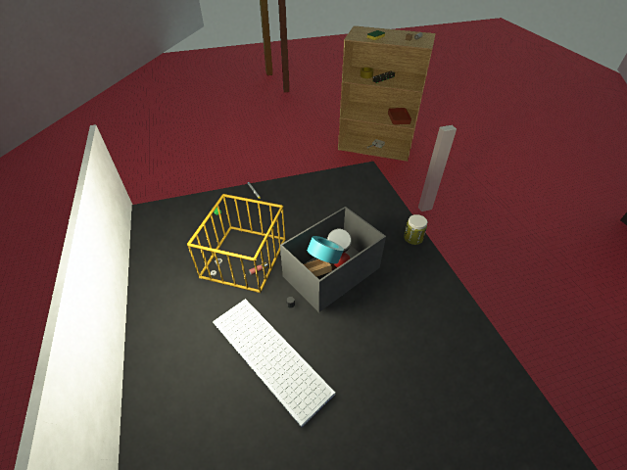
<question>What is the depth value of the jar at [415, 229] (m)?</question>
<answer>1.41 m.</answer>
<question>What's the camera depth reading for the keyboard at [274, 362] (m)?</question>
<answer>1.11 m.</answer>
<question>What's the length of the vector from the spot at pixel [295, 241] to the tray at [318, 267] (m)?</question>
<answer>0.15 m.</answer>
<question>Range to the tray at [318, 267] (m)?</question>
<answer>1.35 m.</answer>
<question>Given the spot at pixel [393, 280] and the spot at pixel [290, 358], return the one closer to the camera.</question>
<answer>The spot at pixel [290, 358].</answer>
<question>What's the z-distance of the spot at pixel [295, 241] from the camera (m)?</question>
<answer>1.28 m.</answer>
